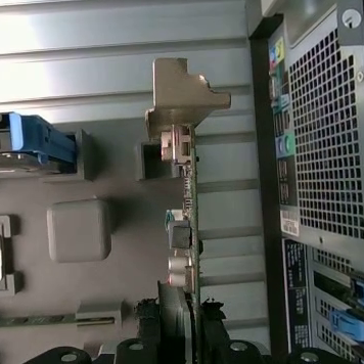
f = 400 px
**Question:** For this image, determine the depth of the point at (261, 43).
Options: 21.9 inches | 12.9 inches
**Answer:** 12.9 inches

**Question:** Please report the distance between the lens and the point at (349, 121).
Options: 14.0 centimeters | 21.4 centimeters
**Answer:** 21.4 centimeters

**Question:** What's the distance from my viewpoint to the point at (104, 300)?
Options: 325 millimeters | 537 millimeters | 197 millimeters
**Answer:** 325 millimeters

